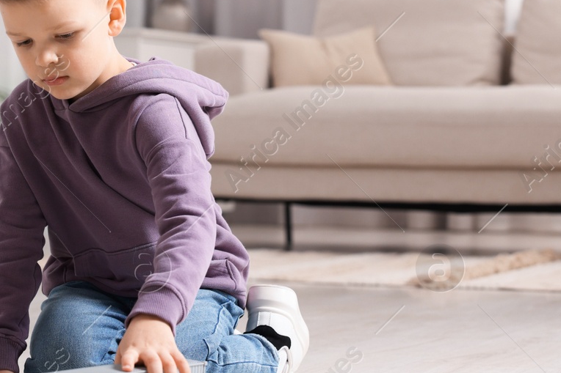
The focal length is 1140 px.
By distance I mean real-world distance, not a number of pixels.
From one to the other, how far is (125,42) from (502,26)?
57.0 inches

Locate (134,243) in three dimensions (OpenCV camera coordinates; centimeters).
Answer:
(-17, 7, 132)

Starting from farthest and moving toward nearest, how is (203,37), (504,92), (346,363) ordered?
(203,37) → (504,92) → (346,363)

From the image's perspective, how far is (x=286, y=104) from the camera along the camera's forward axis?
11.1ft

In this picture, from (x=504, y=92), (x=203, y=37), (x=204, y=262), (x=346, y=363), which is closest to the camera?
(x=204, y=262)

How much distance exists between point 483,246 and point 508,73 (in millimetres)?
670

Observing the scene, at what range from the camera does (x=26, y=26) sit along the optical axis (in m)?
1.19

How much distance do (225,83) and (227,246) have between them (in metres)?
2.33

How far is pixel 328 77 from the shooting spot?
12.7 feet

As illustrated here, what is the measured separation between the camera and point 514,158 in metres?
3.15

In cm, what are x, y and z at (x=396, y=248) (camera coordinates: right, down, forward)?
(37, 19, 362)

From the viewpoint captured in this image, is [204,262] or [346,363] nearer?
[204,262]

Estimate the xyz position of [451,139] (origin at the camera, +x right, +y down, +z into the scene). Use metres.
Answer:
(0.48, -0.13, 3.21)

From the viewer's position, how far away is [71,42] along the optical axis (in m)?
1.22

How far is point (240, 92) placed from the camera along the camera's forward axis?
3672mm

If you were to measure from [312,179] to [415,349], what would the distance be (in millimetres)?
1756

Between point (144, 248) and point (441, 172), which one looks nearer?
point (144, 248)

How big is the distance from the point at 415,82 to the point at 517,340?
7.33 ft

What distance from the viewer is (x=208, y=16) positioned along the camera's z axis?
5074mm

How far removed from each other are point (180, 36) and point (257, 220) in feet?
2.93

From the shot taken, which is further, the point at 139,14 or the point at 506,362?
the point at 139,14

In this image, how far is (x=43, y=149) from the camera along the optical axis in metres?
1.34

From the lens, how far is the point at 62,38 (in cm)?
122
